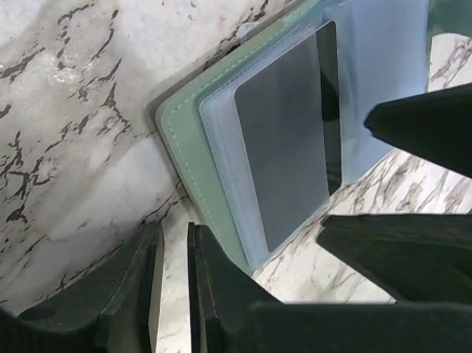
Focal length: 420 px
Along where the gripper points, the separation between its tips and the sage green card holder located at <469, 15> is 10.8 cm.
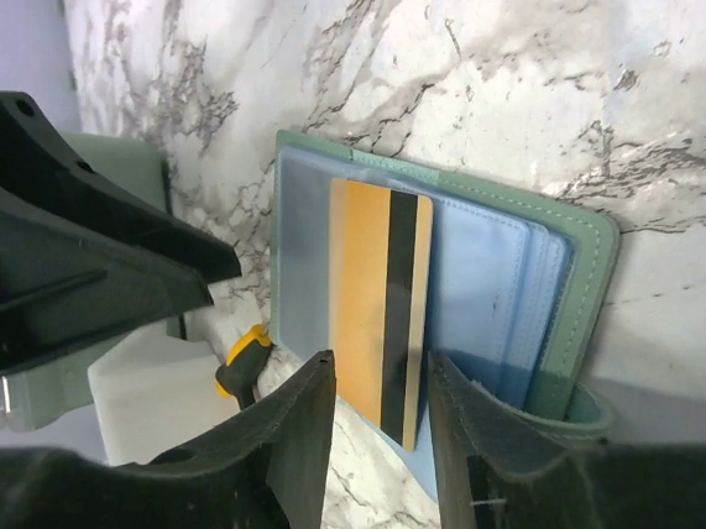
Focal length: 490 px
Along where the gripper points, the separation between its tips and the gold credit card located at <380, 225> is 3.8 cm.
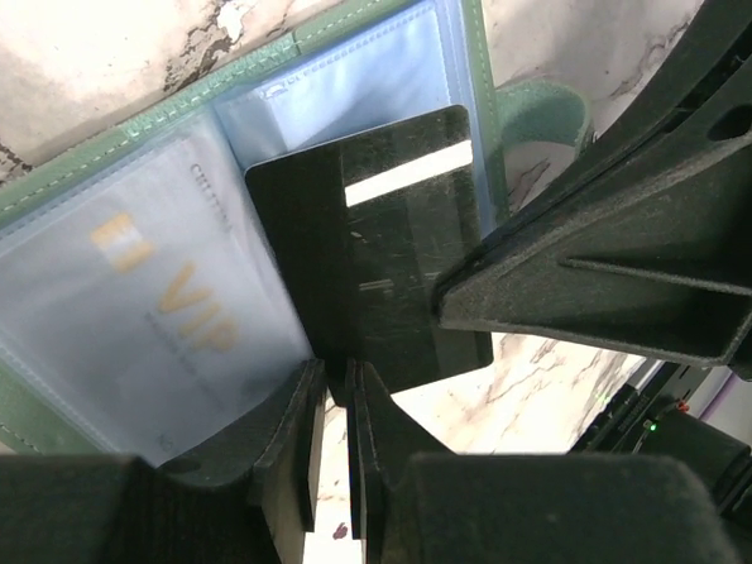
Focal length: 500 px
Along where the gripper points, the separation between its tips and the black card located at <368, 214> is 1.7 cm.
